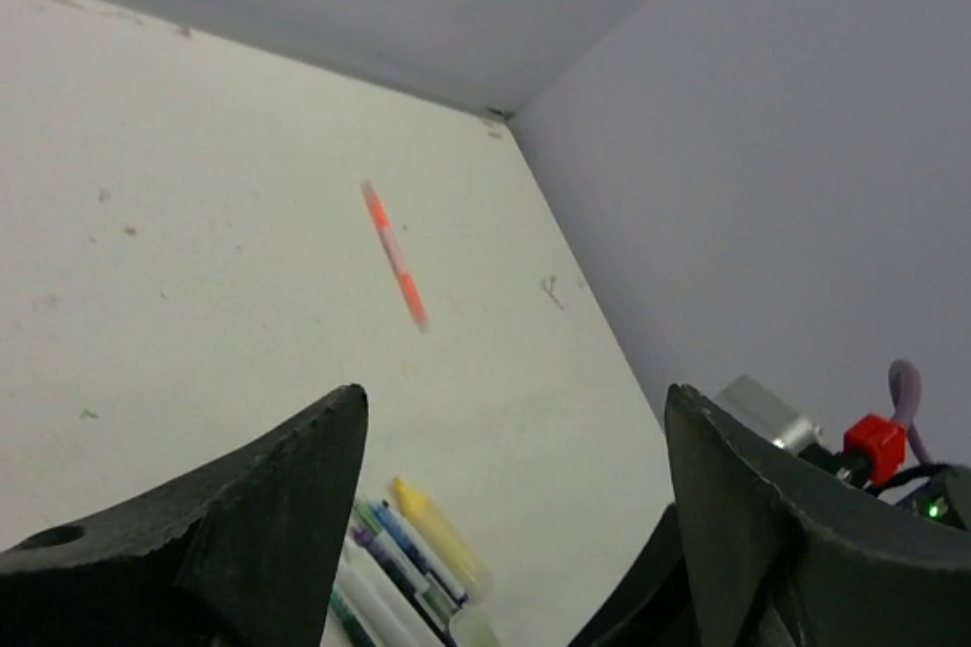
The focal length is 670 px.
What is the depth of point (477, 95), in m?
0.887
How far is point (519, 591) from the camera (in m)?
0.500
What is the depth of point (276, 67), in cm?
60.9
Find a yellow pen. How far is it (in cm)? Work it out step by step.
Position in the image: (419, 510)
Edges: (394, 479), (486, 592)
Span in the image = √((486 - 394)² + (592 - 479)²) = 146 px
True span ≈ 10.4 cm
Distance = focal length × true span / span in the image = 670 × 10.4 / 146 = 47.7 cm
